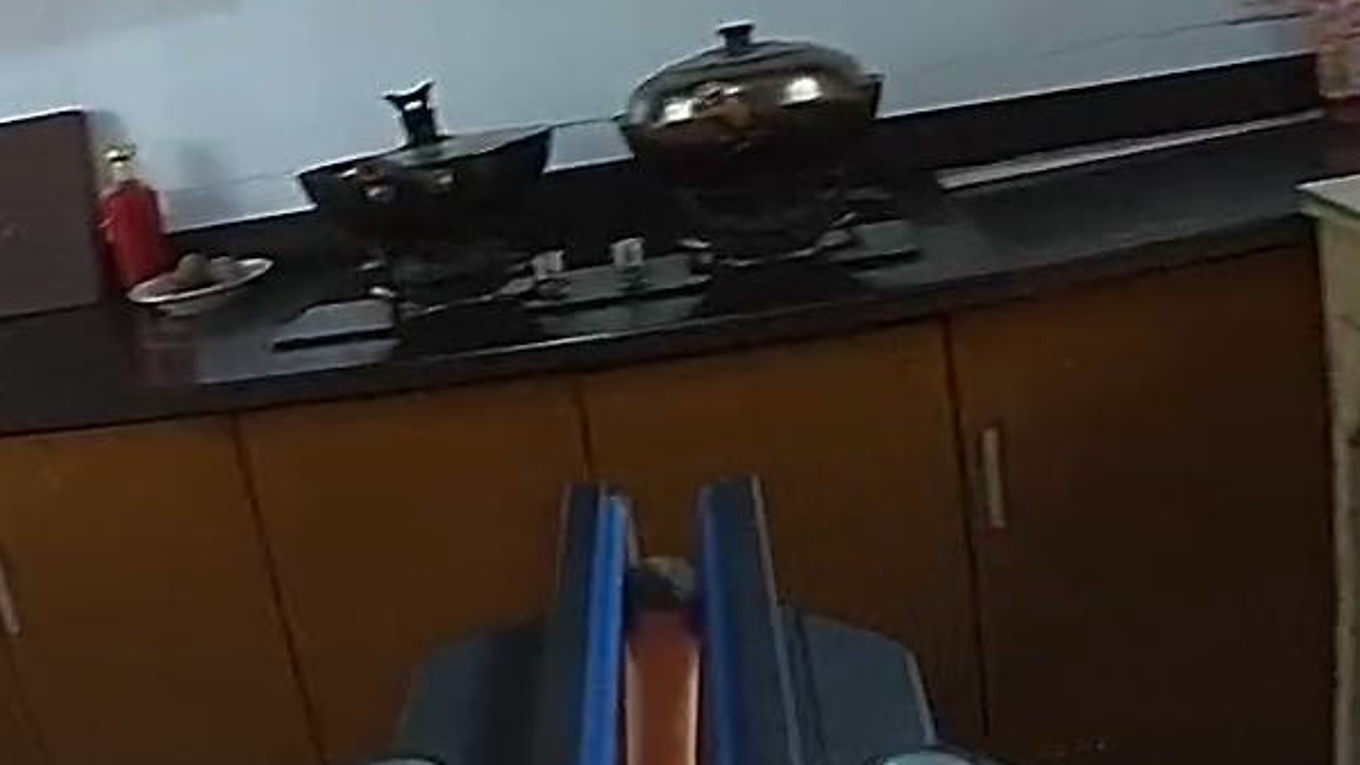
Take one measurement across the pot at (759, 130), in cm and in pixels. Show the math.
Real size ≈ 28.0 cm
Opposite edges: (627, 102), (857, 174)
Size in pixels = sqrt((857 - 627)^2 + (174 - 102)^2) = 241 px
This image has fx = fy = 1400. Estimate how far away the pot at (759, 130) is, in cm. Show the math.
Distance = focal length * real size / size in pixels = 1400 * 28.0 / 241 = 162.7 cm
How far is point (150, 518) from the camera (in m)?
1.46
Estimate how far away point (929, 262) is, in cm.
143.4
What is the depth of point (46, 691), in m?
1.50
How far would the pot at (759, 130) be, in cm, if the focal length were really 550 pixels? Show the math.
Distance = focal length * real size / size in pixels = 550 * 28.0 / 241 = 63.9 cm
